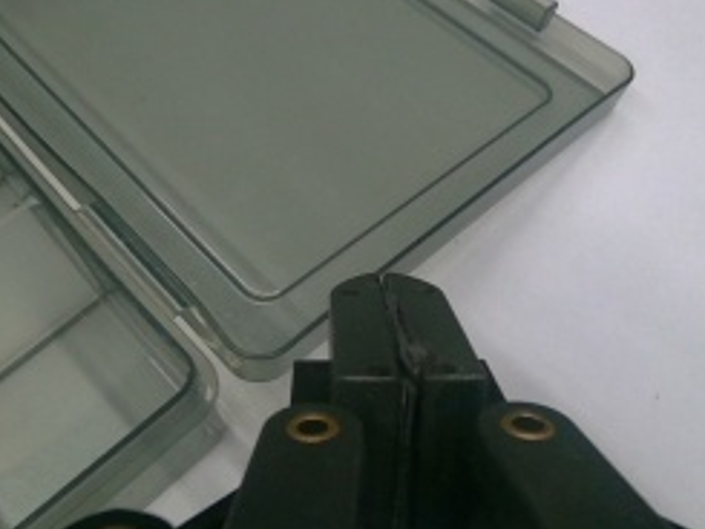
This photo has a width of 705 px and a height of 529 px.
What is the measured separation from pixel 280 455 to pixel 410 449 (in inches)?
0.79

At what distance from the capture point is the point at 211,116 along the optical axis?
177 millimetres

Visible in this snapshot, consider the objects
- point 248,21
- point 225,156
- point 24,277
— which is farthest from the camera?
point 248,21

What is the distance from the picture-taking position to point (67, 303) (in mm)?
141

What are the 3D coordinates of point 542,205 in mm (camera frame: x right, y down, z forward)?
(50, -15, 167)

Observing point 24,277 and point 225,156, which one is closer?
point 24,277

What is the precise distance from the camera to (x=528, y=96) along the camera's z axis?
18.3 centimetres

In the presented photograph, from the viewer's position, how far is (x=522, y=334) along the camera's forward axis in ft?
0.492

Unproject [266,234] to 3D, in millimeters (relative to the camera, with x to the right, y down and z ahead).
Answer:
(-22, -8, 159)

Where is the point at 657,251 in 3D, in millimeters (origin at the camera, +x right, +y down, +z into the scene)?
(77, -3, 161)

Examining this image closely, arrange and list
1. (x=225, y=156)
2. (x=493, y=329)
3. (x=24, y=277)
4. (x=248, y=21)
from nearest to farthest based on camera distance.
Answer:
(x=24, y=277) < (x=493, y=329) < (x=225, y=156) < (x=248, y=21)

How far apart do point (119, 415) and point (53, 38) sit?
0.117 m

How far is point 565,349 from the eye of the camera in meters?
0.149

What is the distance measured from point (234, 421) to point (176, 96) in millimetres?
96

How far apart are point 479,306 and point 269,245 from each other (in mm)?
54

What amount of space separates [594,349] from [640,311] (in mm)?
16

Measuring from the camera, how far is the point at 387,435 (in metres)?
0.077

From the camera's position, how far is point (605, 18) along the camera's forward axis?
199 millimetres

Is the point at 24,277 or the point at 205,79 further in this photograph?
the point at 205,79

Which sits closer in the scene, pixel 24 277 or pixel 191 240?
pixel 24 277

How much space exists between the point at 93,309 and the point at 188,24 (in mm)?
97

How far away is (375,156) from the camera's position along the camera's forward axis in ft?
0.565

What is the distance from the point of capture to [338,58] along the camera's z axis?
0.189m
